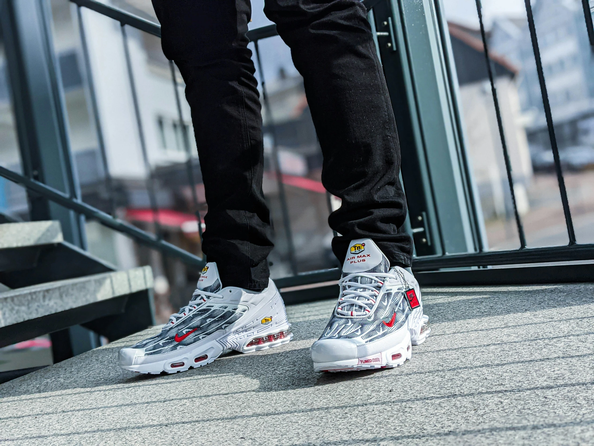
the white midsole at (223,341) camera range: 1.24 metres
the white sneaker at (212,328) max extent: 0.28 metres
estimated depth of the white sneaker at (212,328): 1.23 metres
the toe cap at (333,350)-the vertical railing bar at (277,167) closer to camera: the toe cap
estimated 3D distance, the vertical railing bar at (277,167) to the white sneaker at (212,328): 0.66 metres
